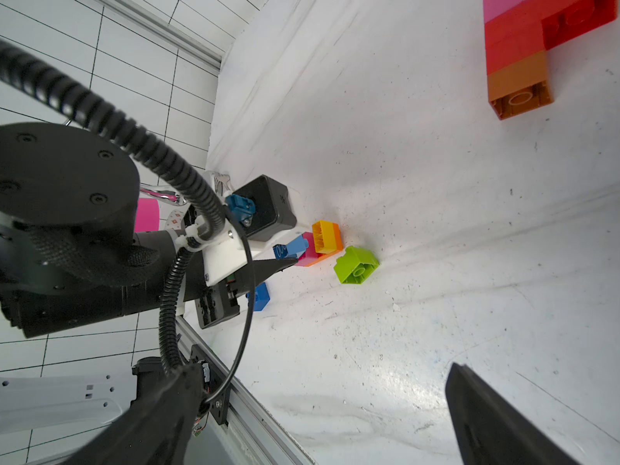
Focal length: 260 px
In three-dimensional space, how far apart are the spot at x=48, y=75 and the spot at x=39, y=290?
The straight-line distance between the spot at x=48, y=75 and the spot at x=39, y=290 is 11.9 centimeters.
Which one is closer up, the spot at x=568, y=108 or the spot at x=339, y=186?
For the spot at x=568, y=108 versus the spot at x=339, y=186, closer to the camera is the spot at x=568, y=108.
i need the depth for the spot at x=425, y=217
The distance from the camera to the spot at x=425, y=217 is 23.3 centimeters.
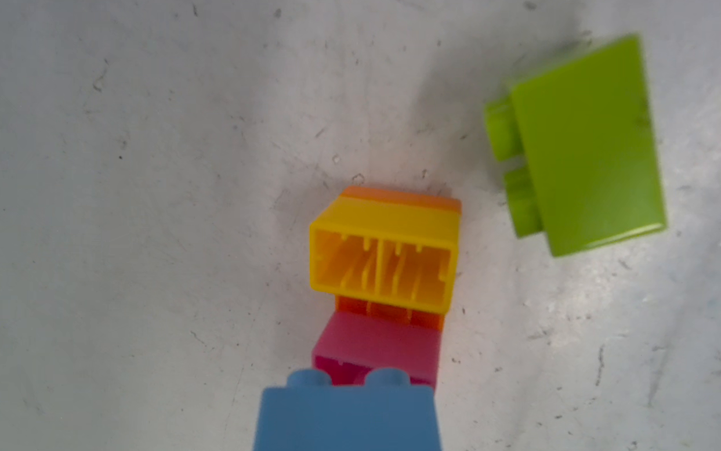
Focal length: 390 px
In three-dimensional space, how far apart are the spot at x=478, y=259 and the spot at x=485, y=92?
The straight-line distance between the spot at x=478, y=259 and the spot at x=485, y=92 is 4.0 centimeters.
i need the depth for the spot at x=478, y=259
The distance from the camera to the spot at x=478, y=259 is 10.8 centimeters.
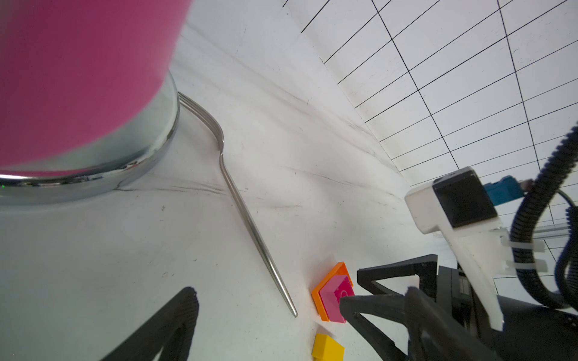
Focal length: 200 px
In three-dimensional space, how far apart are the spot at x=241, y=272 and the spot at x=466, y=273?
The straight-line distance between the spot at x=241, y=272 and the spot at x=466, y=273 is 16.6 centimeters.
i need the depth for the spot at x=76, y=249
The distance from the camera to the spot at x=76, y=249 is 11.3 centimeters.
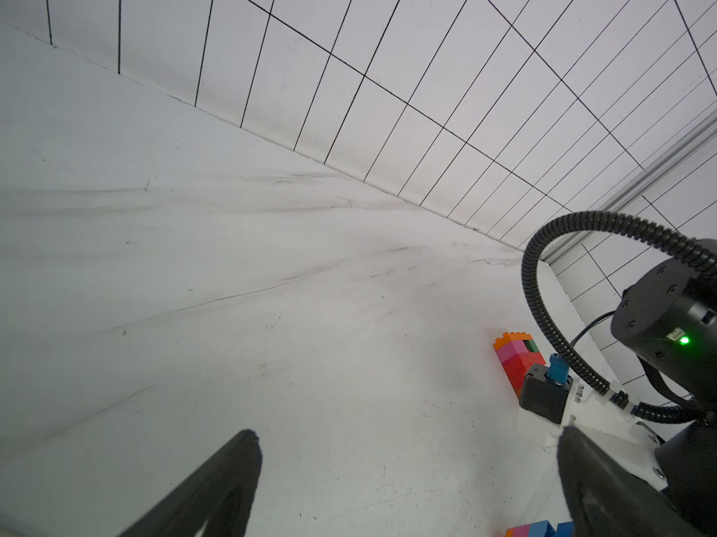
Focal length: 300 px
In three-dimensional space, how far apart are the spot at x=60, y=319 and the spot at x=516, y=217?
The straight-line distance between the spot at x=60, y=319 and the spot at x=516, y=217 is 72.4 centimeters.
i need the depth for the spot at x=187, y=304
The distance from the camera to the spot at x=187, y=304 is 26.6 centimeters.
